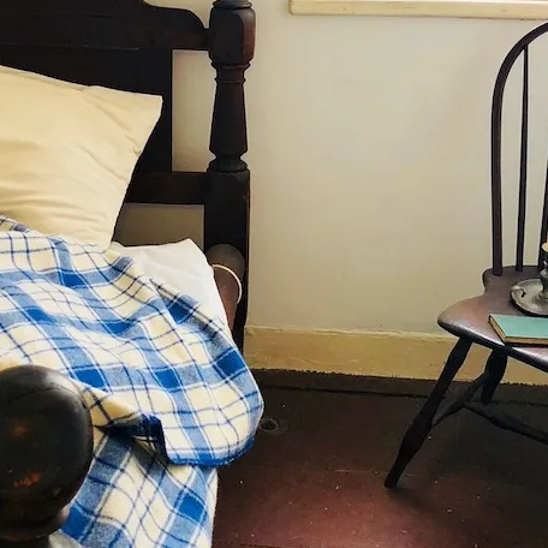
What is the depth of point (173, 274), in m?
1.903
